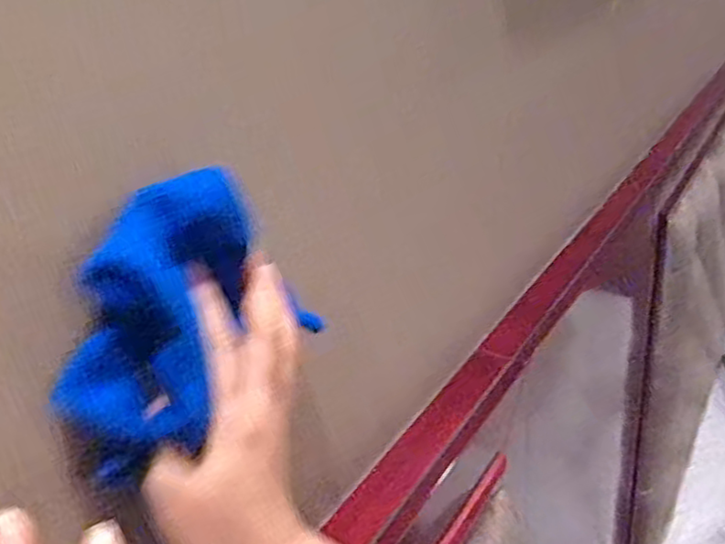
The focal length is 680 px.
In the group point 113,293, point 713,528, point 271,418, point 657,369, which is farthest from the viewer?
point 713,528

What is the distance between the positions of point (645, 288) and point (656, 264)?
60mm

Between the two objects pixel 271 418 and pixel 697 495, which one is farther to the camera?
pixel 697 495

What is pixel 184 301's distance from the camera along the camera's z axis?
30.6 cm

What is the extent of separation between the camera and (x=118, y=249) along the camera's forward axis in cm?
28.9

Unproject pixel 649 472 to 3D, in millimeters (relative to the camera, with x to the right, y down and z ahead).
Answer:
(606, 423, 1414)

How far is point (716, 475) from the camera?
1538mm

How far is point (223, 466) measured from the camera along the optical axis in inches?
11.99

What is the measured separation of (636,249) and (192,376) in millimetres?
941

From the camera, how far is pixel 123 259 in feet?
0.954

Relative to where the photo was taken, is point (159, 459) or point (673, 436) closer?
point (159, 459)

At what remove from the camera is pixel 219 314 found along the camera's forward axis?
1.056ft

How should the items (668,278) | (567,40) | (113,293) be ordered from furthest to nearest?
(668,278) > (567,40) > (113,293)

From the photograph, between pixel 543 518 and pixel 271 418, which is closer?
pixel 271 418

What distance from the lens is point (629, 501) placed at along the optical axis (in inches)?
53.94

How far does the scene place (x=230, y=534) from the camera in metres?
0.301

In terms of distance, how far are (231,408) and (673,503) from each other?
1.415 meters

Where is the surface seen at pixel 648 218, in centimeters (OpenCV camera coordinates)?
(44.5, -8.3, 104.1)

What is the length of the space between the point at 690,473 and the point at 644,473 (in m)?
0.194

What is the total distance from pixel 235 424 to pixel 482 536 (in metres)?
0.331

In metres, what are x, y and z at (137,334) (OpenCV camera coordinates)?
(-0.095, 0.027, 0.295)

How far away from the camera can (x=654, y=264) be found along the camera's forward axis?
1095 mm

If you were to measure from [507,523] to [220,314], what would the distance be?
1.243ft
